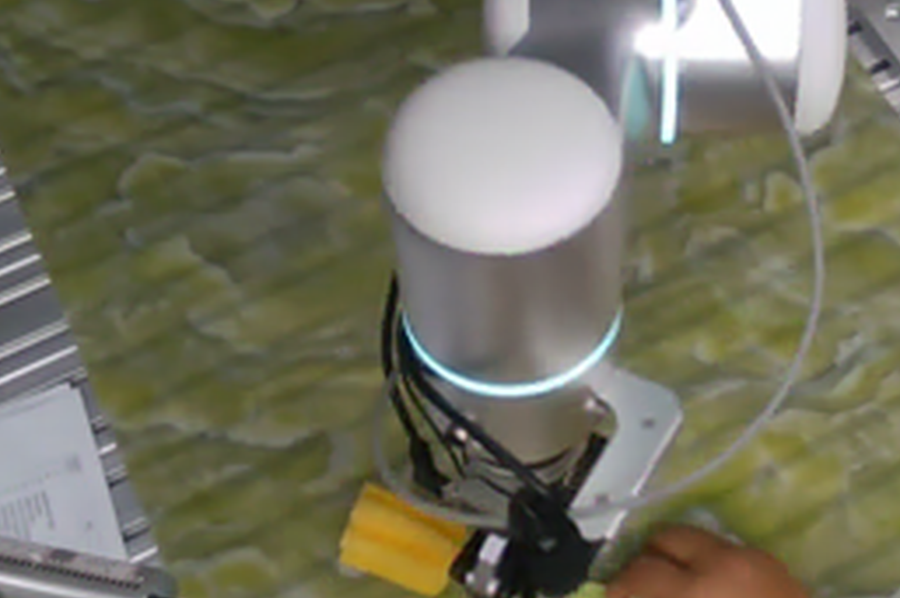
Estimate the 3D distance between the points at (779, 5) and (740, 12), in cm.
1.7
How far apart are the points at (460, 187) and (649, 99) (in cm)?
13.6
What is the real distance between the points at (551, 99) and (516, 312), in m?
0.099
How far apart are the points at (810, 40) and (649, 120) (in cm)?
8.0
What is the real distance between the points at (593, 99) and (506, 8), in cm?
5.7
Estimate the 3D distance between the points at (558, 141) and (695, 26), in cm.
13.9
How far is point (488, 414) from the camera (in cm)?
72.4
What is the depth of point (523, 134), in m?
0.593
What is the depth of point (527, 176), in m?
0.589
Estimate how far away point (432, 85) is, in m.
0.604
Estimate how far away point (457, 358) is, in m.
0.691
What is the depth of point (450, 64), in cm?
61.0
